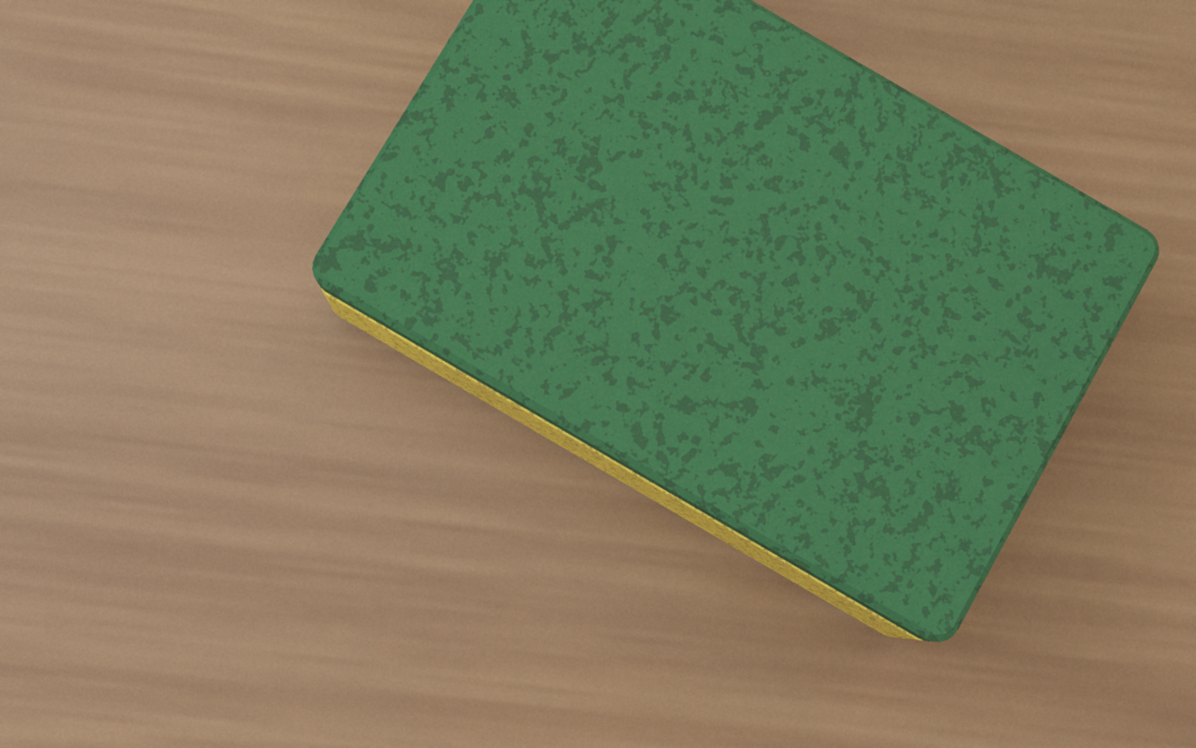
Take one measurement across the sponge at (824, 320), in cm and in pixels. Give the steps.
Actual span: about 9.9 cm
Edges: (420, 86), (1052, 453)
Apparent span = sqrt((1052 - 420)^2 + (453 - 86)^2) = 731 px
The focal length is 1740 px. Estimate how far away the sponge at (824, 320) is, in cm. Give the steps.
Distance from the camera = focal length * actual span / apparent span = 1740 * 9.9 / 731 = 23.6 cm
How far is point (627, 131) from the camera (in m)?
0.24
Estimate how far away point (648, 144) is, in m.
0.24
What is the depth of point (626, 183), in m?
0.24
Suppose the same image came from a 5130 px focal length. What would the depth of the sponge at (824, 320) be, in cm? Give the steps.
Distance from the camera = focal length * actual span / apparent span = 5130 * 9.9 / 731 = 69.5 cm
